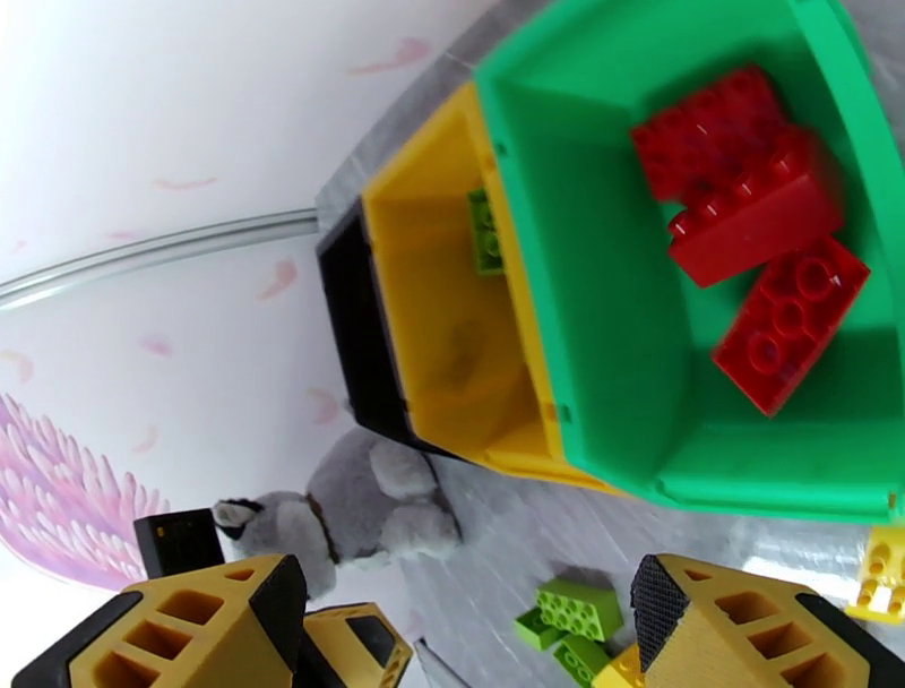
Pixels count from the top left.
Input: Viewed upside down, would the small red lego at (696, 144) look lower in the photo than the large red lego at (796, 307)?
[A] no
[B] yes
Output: B
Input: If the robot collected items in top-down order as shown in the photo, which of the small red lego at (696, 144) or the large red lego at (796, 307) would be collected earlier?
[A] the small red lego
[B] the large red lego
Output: A
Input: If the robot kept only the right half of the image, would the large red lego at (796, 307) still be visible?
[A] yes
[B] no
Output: A
